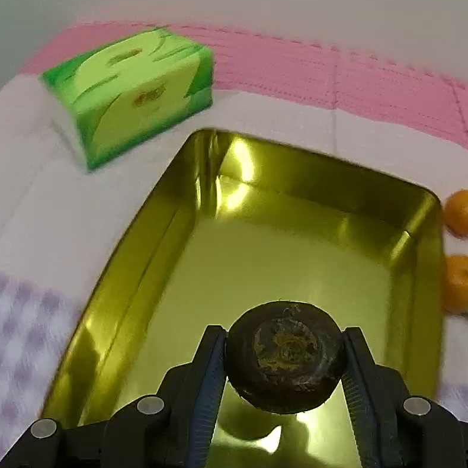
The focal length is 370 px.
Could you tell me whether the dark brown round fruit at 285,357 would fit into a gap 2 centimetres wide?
no
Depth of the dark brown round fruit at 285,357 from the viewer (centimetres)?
Maybe 10.2 centimetres.
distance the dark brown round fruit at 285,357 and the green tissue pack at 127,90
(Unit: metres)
0.236 metres
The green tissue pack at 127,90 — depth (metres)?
Roughly 0.243 metres from the viewpoint.
